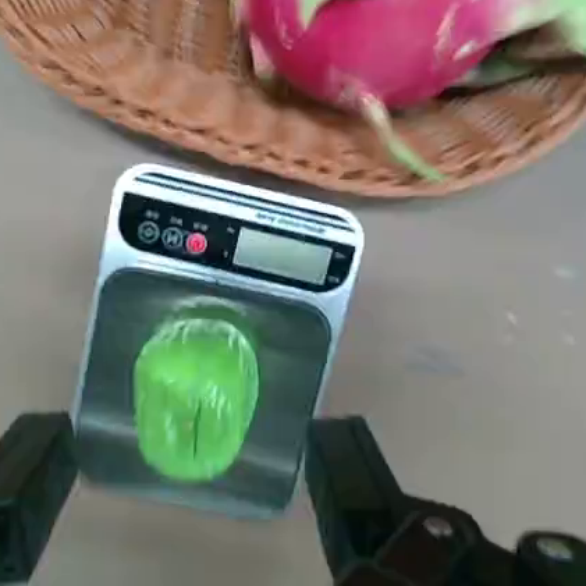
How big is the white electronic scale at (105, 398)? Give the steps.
Actual size ≈ 20.0 cm
Edges: (173, 501), (246, 185)
Size in pixels = √((246 − 173)² + (501 − 185)²) = 324 px
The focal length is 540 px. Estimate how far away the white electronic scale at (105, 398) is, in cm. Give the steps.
Distance from the camera = focal length × actual size ÷ size in pixels = 540 × 20.0 ÷ 324 = 33.3 cm
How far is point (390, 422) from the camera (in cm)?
34.9
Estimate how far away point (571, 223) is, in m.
0.326
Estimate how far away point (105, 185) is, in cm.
33.0
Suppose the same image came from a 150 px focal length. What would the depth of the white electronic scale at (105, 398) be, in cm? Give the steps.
Distance from the camera = focal length × actual size ÷ size in pixels = 150 × 20.0 ÷ 324 = 9.3 cm
